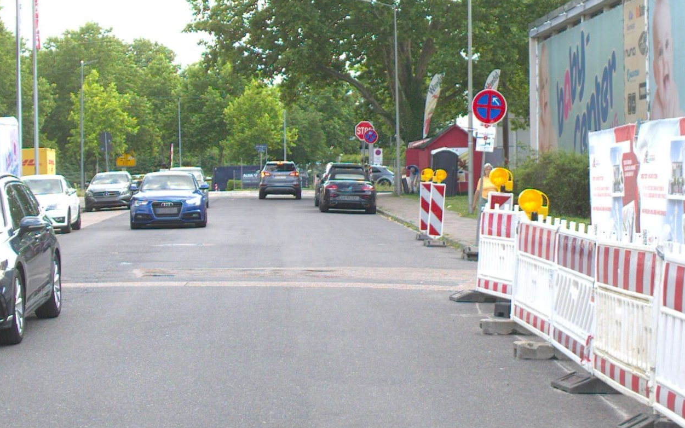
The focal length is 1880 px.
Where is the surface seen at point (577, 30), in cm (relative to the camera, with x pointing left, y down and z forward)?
(-920, -714, 7361)

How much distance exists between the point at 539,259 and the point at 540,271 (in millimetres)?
294

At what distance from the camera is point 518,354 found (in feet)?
51.9

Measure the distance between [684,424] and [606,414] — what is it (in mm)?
1629

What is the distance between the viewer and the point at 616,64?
6299 cm

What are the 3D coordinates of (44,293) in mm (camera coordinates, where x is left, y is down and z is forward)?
(2666, 709, 16759)

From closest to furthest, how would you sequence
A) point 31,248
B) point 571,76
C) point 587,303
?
1. point 587,303
2. point 31,248
3. point 571,76

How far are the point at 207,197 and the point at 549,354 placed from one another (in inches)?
1238

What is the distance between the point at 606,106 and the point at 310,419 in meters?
54.3

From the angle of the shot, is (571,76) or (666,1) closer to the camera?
(666,1)

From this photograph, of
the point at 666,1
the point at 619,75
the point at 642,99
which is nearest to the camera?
the point at 666,1

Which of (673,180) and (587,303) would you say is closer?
(587,303)

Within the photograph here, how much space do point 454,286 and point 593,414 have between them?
42.2 ft

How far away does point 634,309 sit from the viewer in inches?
480

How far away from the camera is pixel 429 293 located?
23134mm

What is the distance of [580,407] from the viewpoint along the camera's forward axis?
40.6ft

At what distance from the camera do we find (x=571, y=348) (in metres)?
15.1

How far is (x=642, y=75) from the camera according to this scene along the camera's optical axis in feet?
193

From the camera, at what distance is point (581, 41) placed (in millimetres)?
70188

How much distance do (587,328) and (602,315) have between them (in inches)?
27.6

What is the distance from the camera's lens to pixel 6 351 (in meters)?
15.7

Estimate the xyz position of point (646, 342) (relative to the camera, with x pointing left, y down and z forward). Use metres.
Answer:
(-1.88, 0.79, 11.65)

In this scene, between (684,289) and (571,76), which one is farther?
(571,76)
